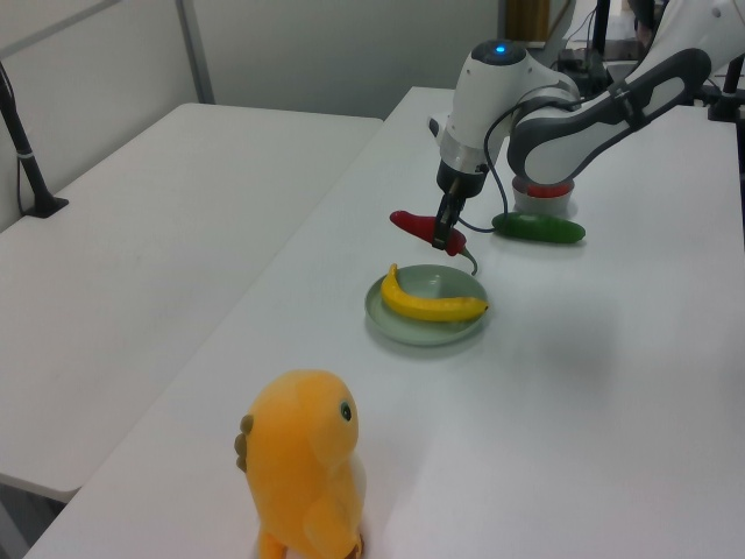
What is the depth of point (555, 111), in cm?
92.1
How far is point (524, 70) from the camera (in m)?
0.94
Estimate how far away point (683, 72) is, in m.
0.84
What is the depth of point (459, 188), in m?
1.08
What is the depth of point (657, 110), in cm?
87.0
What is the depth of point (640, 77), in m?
0.85
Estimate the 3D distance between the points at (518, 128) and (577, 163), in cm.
9.0
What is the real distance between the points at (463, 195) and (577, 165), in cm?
21.1
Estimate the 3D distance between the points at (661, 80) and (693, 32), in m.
0.06
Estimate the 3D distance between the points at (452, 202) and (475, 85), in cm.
20.7
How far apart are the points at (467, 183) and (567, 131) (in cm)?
21.0
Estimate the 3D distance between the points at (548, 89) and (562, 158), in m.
0.11
